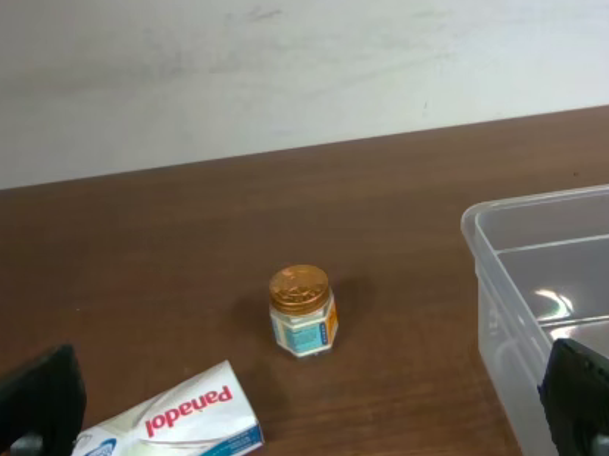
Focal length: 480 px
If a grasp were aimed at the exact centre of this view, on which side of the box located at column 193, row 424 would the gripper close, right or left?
Right
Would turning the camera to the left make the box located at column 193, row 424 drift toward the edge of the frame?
No
